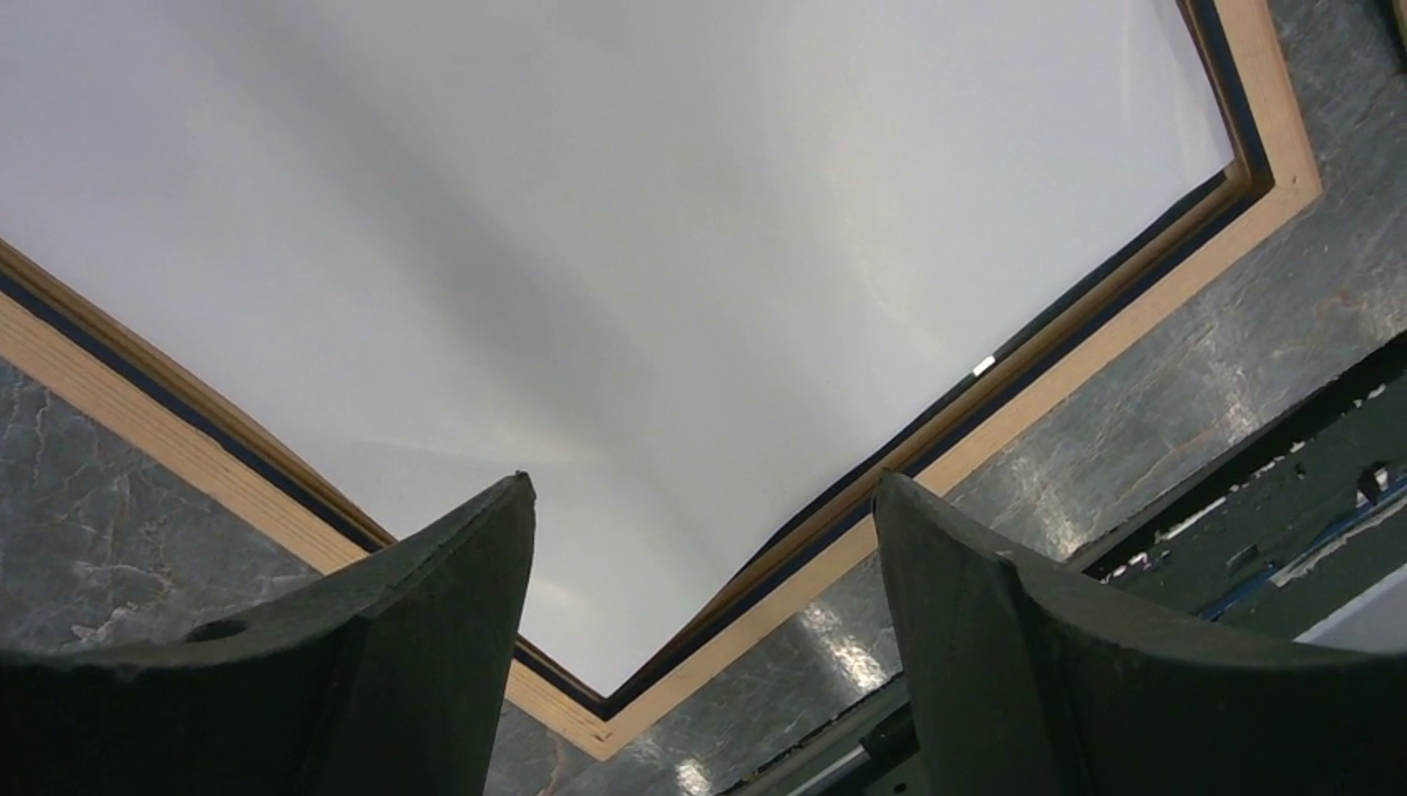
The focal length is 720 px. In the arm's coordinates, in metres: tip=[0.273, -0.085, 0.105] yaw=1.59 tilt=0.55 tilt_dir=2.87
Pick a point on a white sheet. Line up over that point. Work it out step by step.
White sheet: pixel (608, 244)
Where the gripper would land: (656, 355)
Gap right in the image ≈ -0.014 m
Gap up in the image ≈ 0.037 m
Image right, in the arm's axes = (cos(yaw), sin(yaw)) = (cos(1.59), sin(1.59)) = (-0.019, 1.000)
Image up, in the arm's axes = (-sin(yaw), cos(yaw)) = (-1.000, -0.019)
Move = gap right * image right + gap up * image up = -0.014 * (-0.019, 1.000) + 0.037 * (-1.000, -0.019) = (-0.037, -0.015) m
Target = tip + move = (0.273, -0.085) + (-0.037, -0.015) = (0.236, -0.100) m
Length of the move = sqrt((-0.037)^2 + (-0.015)^2) = 0.040 m
Already lined up (within 0.02 m)? 0.040 >= 0.02, so no
